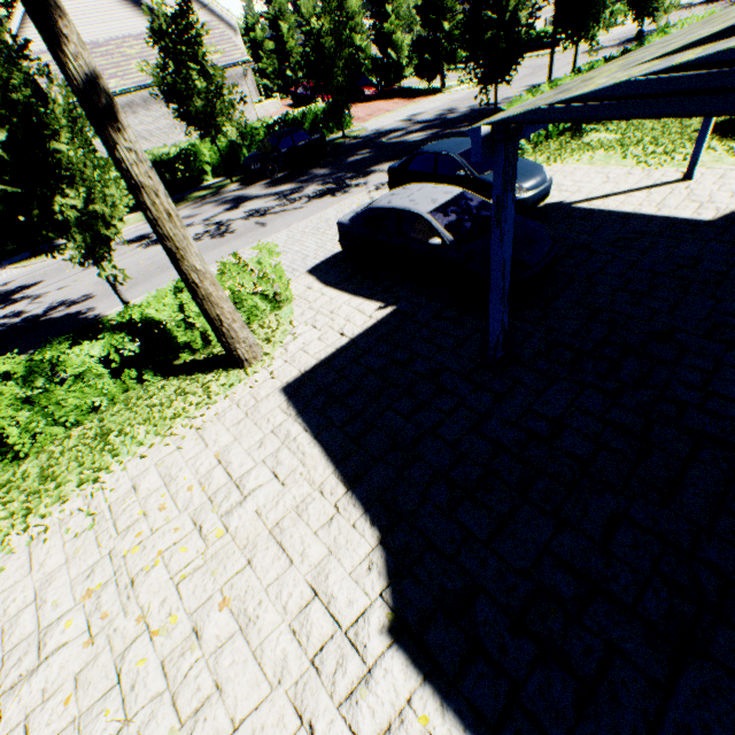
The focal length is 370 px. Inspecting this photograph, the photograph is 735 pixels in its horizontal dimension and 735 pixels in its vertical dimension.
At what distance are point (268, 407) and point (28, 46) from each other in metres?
7.54

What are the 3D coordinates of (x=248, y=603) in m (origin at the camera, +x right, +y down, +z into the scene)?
(-1.27, 2.53, 3.93)

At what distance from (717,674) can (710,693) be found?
0.16 m

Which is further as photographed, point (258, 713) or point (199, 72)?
point (199, 72)

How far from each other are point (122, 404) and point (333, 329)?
4.24 meters

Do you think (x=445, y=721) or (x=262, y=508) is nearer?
(x=445, y=721)

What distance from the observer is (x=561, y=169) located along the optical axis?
38.9ft

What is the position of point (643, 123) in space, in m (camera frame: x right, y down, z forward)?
(10.01, -8.85, 13.32)

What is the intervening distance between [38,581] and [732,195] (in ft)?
47.9

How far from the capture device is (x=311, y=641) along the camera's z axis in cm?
356

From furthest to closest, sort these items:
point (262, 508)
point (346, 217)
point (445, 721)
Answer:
point (346, 217), point (262, 508), point (445, 721)

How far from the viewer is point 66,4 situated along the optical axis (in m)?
22.5

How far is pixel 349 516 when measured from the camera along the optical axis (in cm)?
445

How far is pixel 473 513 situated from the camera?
13.7 ft

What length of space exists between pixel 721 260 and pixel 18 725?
11.7 meters

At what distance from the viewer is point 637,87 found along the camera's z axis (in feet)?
9.29

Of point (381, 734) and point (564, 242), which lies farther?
point (564, 242)

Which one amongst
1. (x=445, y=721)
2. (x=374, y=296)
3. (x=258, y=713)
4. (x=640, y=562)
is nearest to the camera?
(x=445, y=721)

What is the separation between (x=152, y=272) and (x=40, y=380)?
698 centimetres

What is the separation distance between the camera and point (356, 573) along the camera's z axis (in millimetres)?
3943

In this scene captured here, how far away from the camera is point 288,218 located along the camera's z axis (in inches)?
532

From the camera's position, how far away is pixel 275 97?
29984 mm

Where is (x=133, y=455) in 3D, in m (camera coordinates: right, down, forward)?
(-3.77, 1.42, 5.93)
